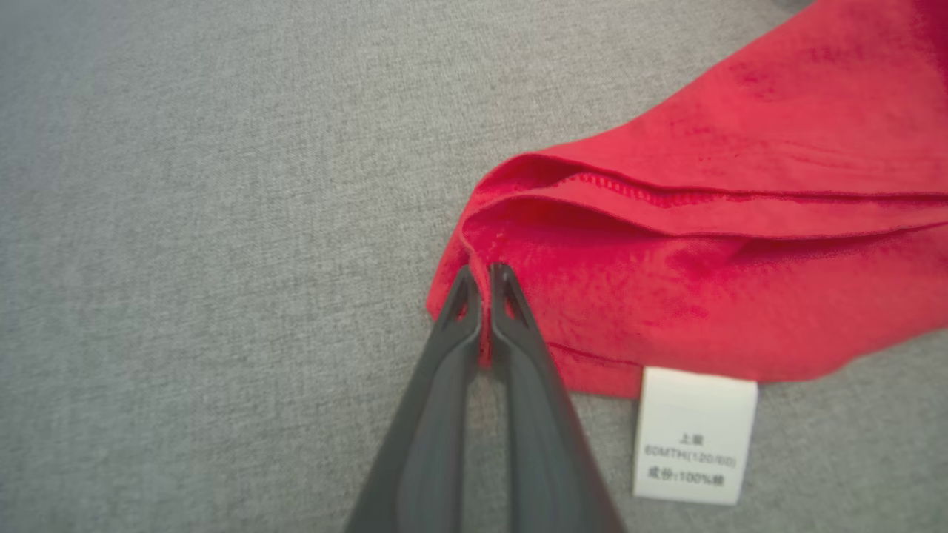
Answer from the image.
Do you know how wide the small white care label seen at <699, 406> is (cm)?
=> 2.7 cm
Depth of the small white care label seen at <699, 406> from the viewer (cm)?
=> 8.6 cm
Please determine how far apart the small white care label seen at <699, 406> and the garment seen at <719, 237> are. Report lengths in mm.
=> 44 mm
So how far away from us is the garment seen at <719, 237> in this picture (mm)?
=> 96 mm
